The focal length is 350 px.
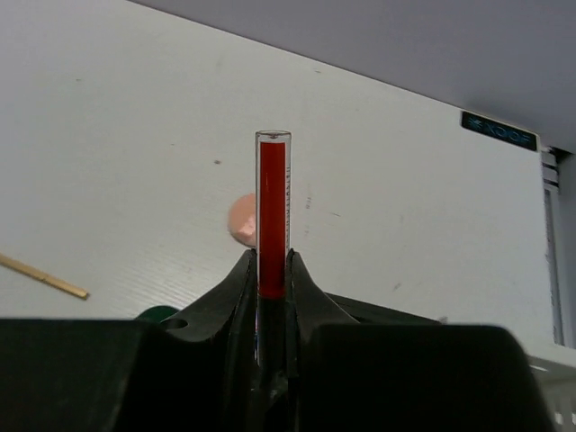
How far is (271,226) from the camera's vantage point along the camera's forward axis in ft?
0.45

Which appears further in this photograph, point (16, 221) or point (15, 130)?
point (15, 130)

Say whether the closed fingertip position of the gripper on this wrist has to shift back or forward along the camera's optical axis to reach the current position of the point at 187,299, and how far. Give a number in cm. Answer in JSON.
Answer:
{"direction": "forward", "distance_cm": 17.2}

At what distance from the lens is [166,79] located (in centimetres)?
44.2

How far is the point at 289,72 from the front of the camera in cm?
47.8

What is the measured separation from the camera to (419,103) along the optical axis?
0.48 metres

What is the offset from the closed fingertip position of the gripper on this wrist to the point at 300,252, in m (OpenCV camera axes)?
(0.018, 0.015, 0.208)

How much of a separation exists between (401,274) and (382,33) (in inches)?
11.83

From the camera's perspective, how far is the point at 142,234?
34.5 cm

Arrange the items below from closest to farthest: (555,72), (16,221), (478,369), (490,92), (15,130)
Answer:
(478,369) < (16,221) < (15,130) < (555,72) < (490,92)

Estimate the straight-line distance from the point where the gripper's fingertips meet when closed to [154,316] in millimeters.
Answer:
204

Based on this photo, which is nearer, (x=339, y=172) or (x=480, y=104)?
(x=339, y=172)

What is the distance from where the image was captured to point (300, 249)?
1.178ft

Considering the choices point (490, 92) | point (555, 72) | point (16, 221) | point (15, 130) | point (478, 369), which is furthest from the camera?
point (490, 92)

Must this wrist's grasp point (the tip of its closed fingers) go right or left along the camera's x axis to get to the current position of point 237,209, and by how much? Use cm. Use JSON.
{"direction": "left", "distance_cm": 4.6}

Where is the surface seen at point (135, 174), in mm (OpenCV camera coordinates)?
(-163, -50, 375)

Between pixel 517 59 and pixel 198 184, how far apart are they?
40.3 cm

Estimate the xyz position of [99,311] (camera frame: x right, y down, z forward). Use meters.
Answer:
(-0.166, 0.079, 0.307)

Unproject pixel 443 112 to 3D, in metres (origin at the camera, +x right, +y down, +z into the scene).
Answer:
(0.213, -0.149, 0.481)

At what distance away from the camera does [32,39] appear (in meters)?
0.45

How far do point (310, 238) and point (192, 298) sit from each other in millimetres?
131

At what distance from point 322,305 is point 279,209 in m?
0.05

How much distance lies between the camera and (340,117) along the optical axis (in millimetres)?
452

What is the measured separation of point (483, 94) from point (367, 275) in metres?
0.31

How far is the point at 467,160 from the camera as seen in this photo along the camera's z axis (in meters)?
0.45

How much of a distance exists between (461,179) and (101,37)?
1.643ft

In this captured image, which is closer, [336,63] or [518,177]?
[518,177]
